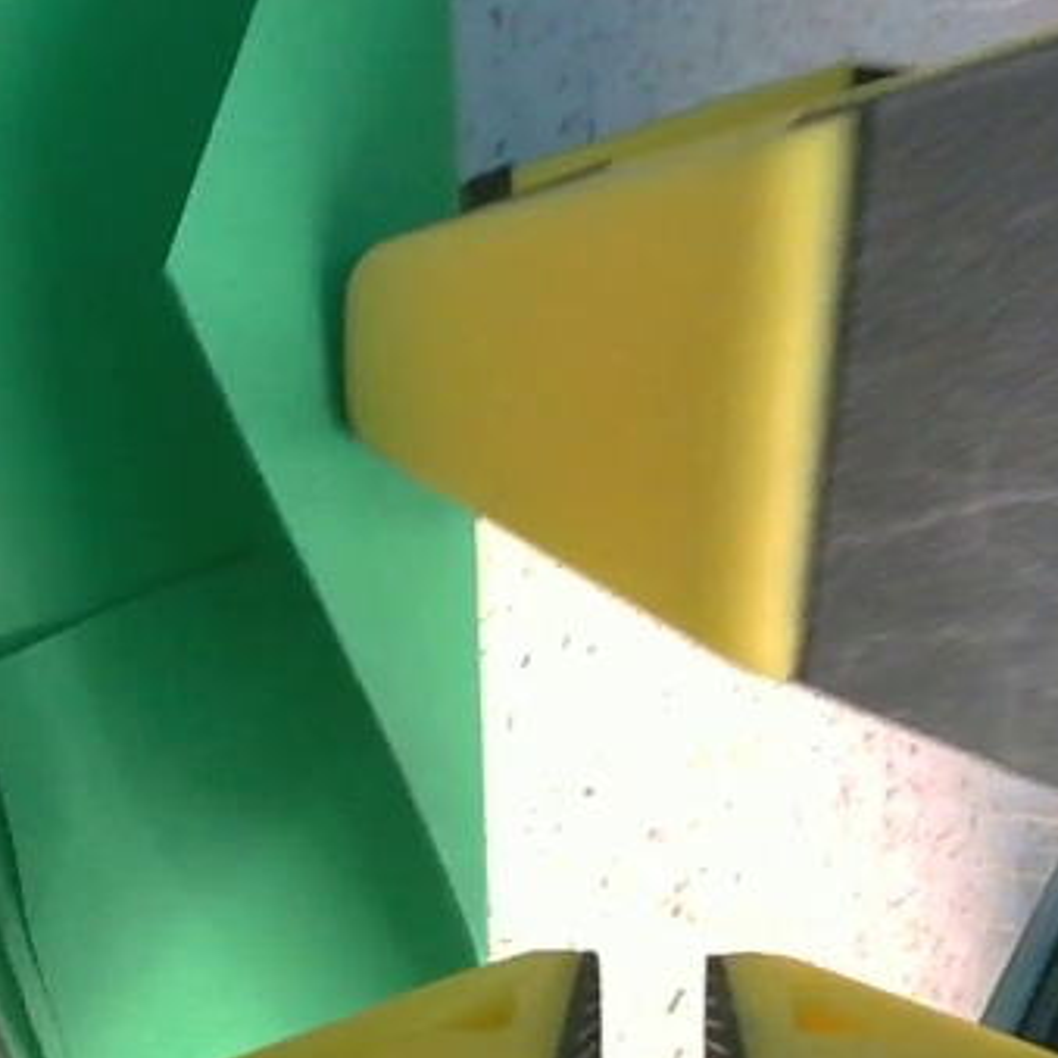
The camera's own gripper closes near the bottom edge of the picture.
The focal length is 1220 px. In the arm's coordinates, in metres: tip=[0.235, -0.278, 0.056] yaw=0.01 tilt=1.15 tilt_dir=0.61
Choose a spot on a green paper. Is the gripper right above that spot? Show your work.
Green paper: at (238, 784)
Spot straight below the gripper: (245, 942)
Error right in the picture: about -0.002 m
Error up in the picture: about 0.015 m
Picture right, in the arm's axes = (cos(yaw), sin(yaw)) = (cos(0.01), sin(0.01)) = (1.000, 0.010)
Picture up, in the arm's axes = (-sin(yaw), cos(yaw)) = (-0.010, 1.000)
Move = error right * picture right + error up * picture up = -0.002 * (1.000, 0.010) + 0.015 * (-0.010, 1.000) = (-0.002, 0.015) m
New position = tip + move = (0.235, -0.278) + (-0.002, 0.015) = (0.233, -0.263) m
Length of the move = sqrt((-0.002)^2 + 0.015^2) = 0.015 m
Lined up (within 0.02 m)? 0.015 < 0.02, so yes
